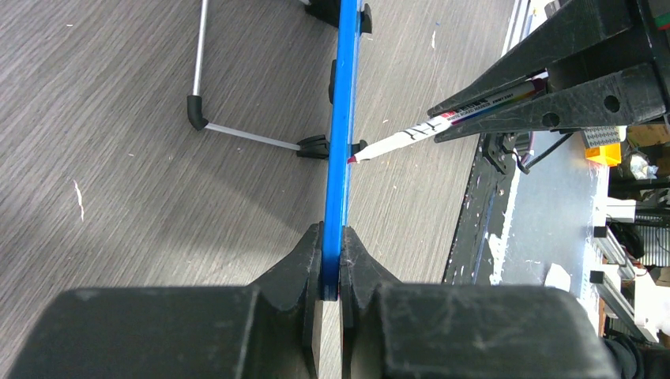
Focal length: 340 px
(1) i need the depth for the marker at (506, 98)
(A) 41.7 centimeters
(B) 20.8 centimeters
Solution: B
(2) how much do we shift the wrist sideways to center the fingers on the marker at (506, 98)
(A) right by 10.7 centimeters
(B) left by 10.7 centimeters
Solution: A
